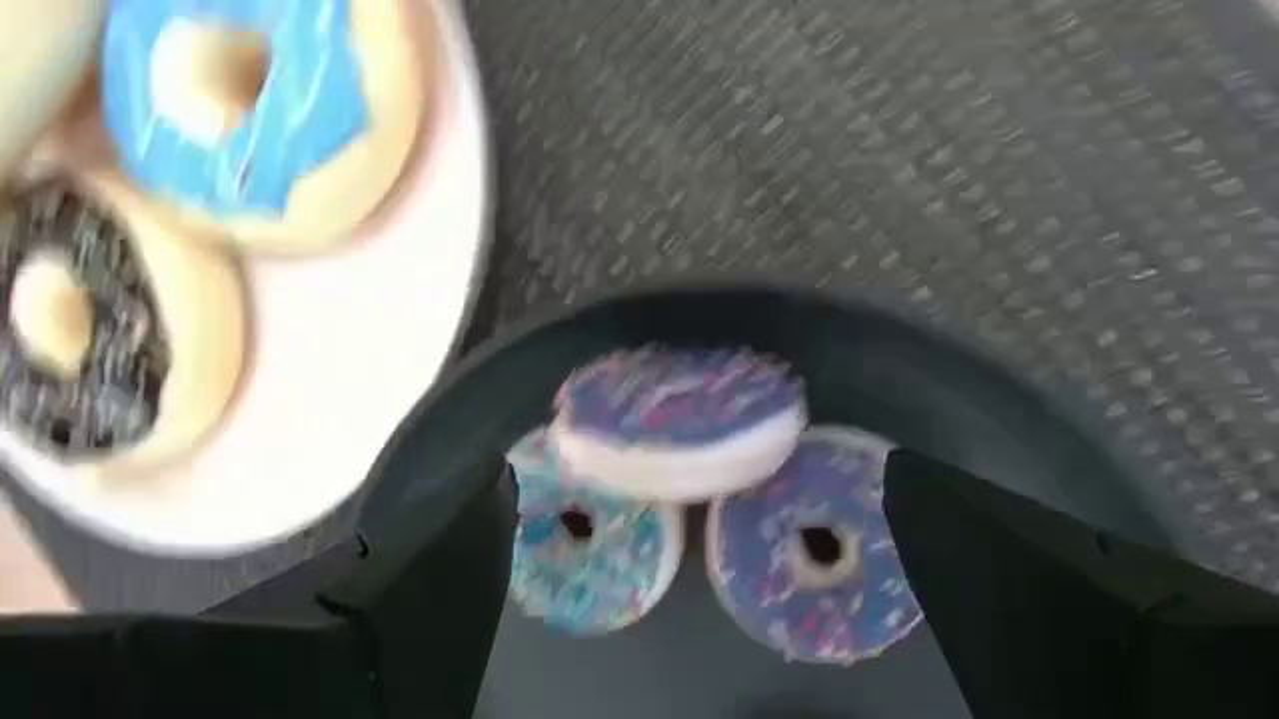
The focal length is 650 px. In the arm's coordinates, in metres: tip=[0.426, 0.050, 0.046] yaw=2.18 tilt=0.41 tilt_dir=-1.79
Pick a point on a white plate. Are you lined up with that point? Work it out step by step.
White plate: at (362, 308)
Where the gripper would land: (709, 470)
Offset right in the image: about -0.103 m
Offset up in the image: about 0.029 m
Image right, in the arm's axes = (cos(yaw), sin(yaw)) = (cos(2.18), sin(2.18)) = (-0.572, 0.820)
Image up, in the arm's axes = (-sin(yaw), cos(yaw)) = (-0.820, -0.572)
Move = offset right * image right + offset up * image up = -0.103 * (-0.572, 0.820) + 0.029 * (-0.820, -0.572) = (0.035, -0.101) m
Target = tip + move = (0.426, 0.050) + (0.035, -0.101) = (0.461, -0.051) m
Length of the move = sqrt(0.035^2 + (-0.101)^2) = 0.107 m
Lined up (within 0.02 m)? 0.107 >= 0.02, so no
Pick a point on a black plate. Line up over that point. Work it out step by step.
Black plate: at (900, 382)
Where the gripper would land: (709, 470)
Offset right in the image: about 0.034 m
Offset up in the image: about 0.013 m
Image right, in the arm's axes = (cos(yaw), sin(yaw)) = (cos(2.18), sin(2.18)) = (-0.572, 0.820)
Image up, in the arm's axes = (-sin(yaw), cos(yaw)) = (-0.820, -0.572)
Move = offset right * image right + offset up * image up = 0.034 * (-0.572, 0.820) + 0.013 * (-0.820, -0.572) = (-0.030, 0.020) m
Target = tip + move = (0.426, 0.050) + (-0.030, 0.020) = (0.396, 0.070) m
Length of the move = sqrt((-0.030)^2 + 0.020^2) = 0.036 m
Lined up before moving (within 0.02 m)? 0.036 >= 0.02, so no
